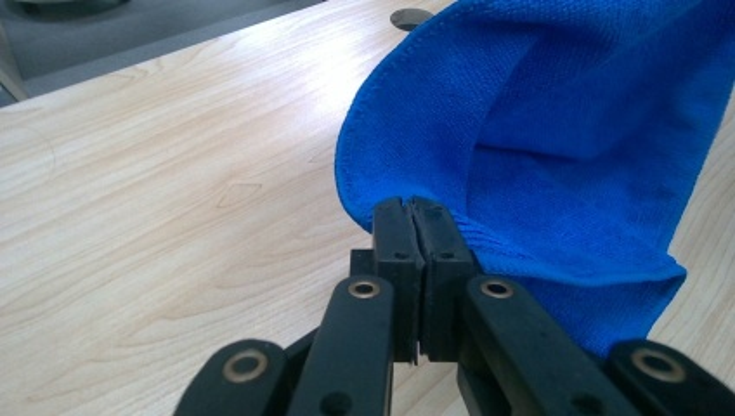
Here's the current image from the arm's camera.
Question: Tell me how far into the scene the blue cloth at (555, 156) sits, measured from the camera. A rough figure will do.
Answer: 0.19 meters

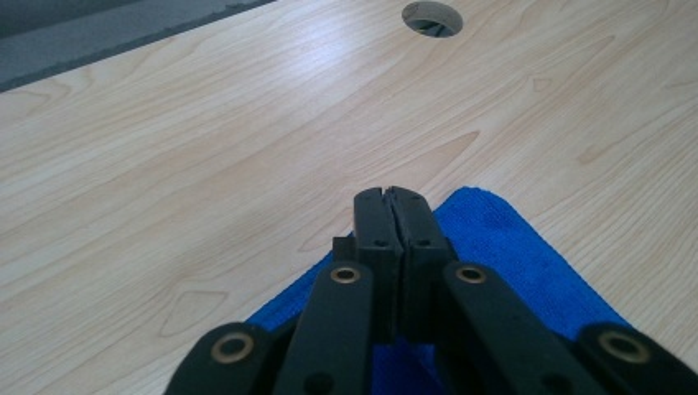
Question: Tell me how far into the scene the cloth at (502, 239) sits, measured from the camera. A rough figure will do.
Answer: 0.18 meters

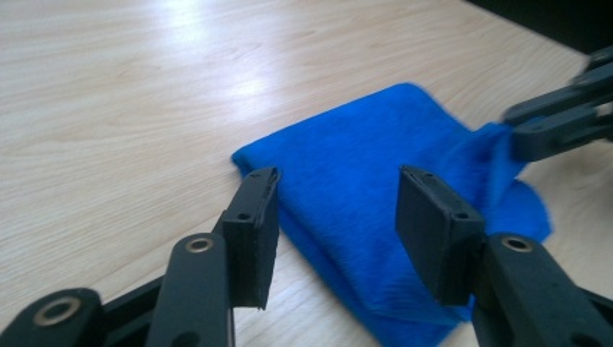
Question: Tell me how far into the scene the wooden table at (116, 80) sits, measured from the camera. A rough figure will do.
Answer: 0.24 meters

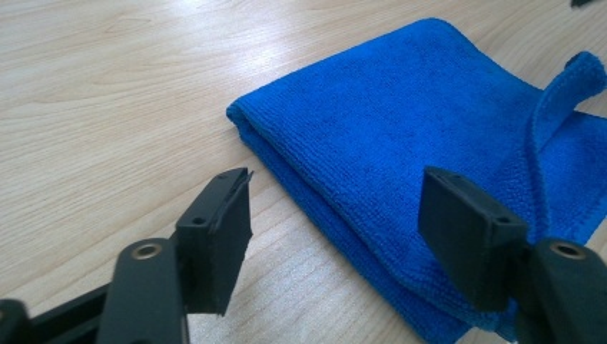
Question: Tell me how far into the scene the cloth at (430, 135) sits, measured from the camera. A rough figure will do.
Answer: 0.16 meters

